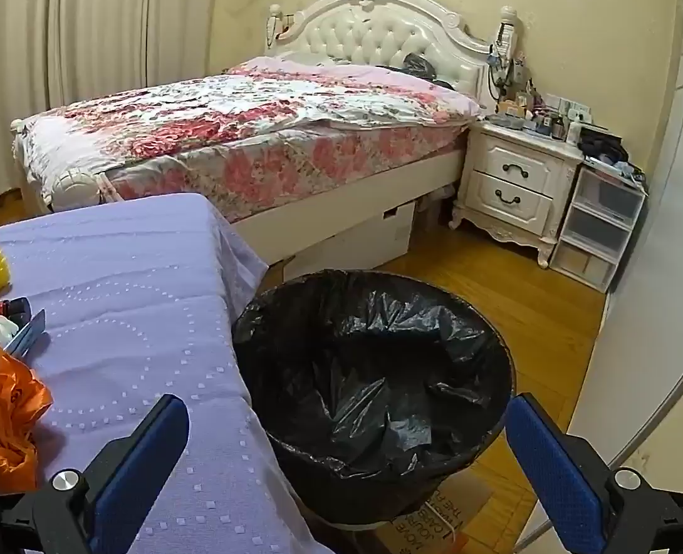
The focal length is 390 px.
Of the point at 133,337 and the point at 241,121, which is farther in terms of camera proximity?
the point at 241,121

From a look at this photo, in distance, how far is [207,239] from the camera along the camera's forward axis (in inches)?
13.97

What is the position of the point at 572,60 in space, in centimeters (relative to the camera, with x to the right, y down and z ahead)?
(117.5, -113.0, 149.6)

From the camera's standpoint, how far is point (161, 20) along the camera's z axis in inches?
90.91

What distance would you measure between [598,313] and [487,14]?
1.655 metres

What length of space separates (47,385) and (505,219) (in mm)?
1787

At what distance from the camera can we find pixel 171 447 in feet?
0.305

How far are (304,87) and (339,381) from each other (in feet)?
4.839

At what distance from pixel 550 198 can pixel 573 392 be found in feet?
2.877

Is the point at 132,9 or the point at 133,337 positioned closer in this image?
the point at 133,337

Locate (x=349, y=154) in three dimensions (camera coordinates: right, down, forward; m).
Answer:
(0.024, -0.360, 1.100)

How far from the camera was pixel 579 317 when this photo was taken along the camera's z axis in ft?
4.388

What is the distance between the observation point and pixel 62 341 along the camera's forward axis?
0.734 feet

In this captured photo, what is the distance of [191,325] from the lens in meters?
0.251

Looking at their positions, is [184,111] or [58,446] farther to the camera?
[184,111]

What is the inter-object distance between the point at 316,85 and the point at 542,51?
47.41 inches

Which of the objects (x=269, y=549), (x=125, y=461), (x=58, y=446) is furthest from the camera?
(x=58, y=446)

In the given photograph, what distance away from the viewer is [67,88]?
2003mm

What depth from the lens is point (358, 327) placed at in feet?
1.458

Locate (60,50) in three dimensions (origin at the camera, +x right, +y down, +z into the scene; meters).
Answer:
(-1.957, -1.599, 1.802)

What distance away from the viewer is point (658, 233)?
0.799 meters

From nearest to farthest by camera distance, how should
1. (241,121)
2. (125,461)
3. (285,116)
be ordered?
1. (125,461)
2. (241,121)
3. (285,116)

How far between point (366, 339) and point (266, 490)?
0.940 feet
